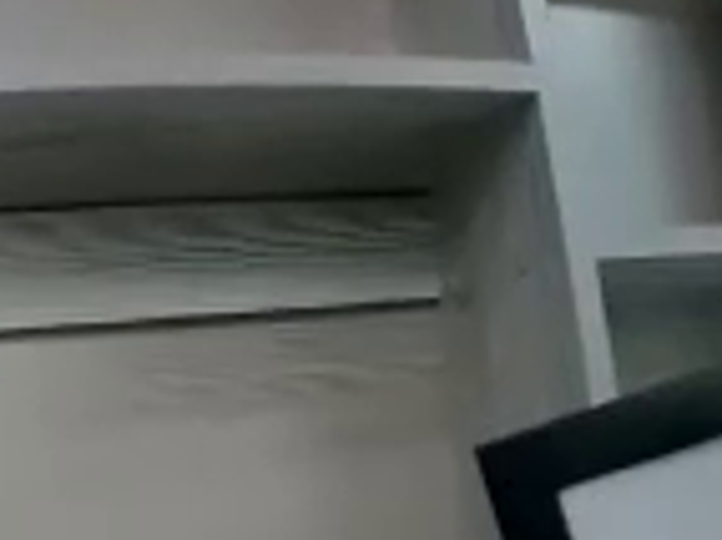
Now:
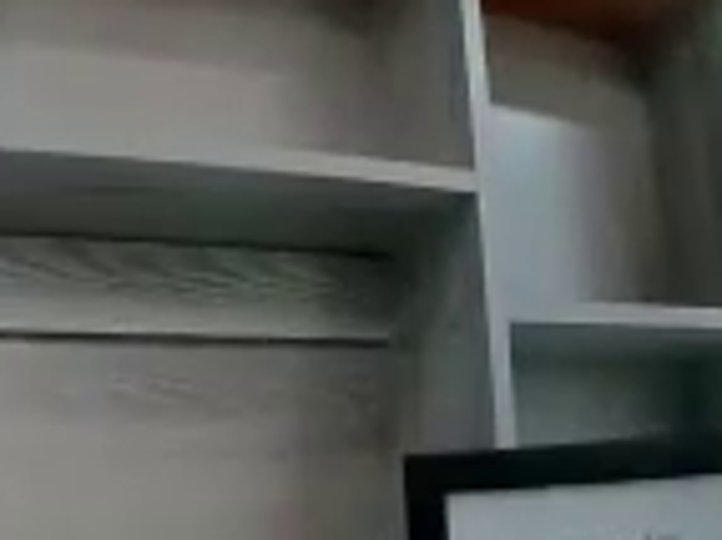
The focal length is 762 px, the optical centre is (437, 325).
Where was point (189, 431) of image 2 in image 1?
[205, 433]
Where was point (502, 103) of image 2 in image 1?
out of view
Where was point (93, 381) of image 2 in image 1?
[81, 383]
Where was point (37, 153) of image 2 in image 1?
out of view
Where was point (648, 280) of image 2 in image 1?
out of view
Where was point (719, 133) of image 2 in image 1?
out of view
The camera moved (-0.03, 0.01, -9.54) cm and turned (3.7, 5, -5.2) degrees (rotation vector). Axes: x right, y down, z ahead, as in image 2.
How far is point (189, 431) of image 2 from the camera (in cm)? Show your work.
Match in image 1: (205, 433)
Lens distortion: too large to triangulate
Estimated depth ≈ 43.1 cm
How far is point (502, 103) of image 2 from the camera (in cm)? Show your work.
Match in image 1: out of view, so can't triangulate
Estimated depth ≈ 58.1 cm
